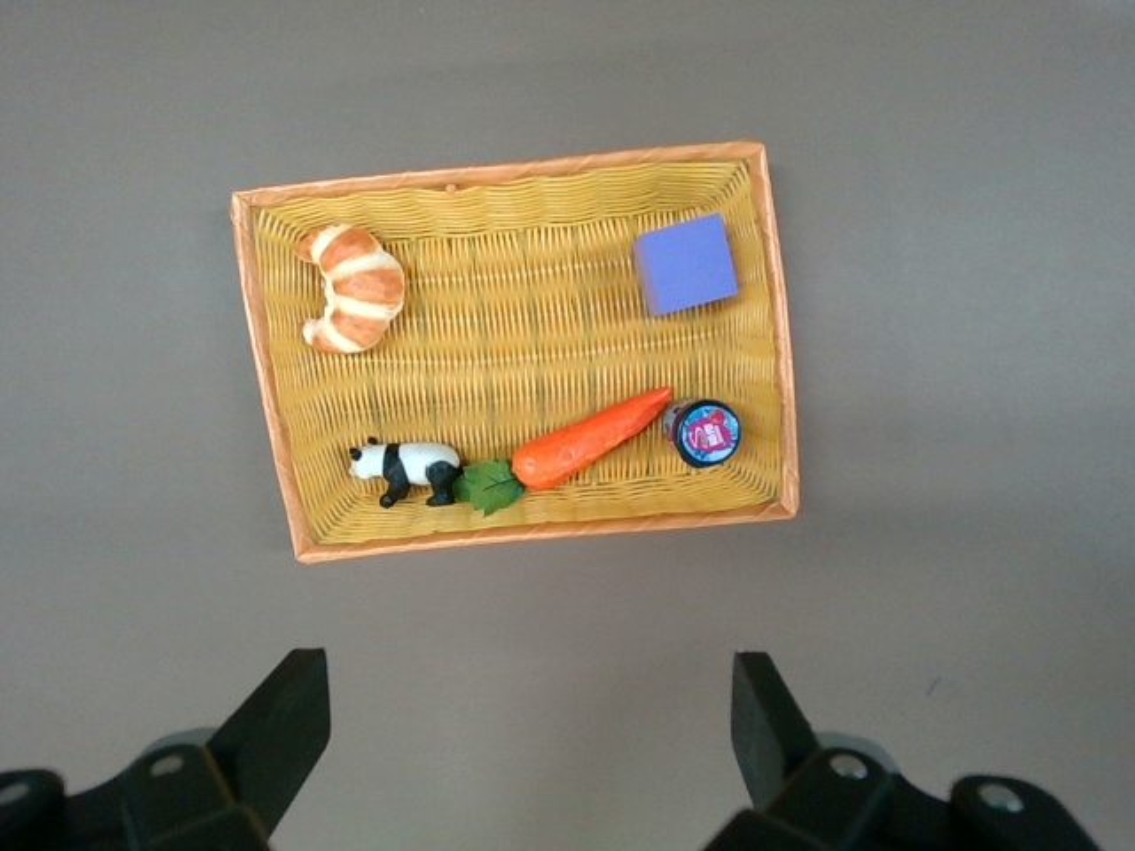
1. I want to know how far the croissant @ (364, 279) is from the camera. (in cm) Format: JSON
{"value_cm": 51.7}
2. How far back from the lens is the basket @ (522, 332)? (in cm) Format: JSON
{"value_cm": 57.0}
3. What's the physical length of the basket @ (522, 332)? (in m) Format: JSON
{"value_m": 0.396}
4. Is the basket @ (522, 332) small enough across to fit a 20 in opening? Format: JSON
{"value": true}
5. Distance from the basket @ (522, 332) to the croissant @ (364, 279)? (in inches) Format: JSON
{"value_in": 5.2}
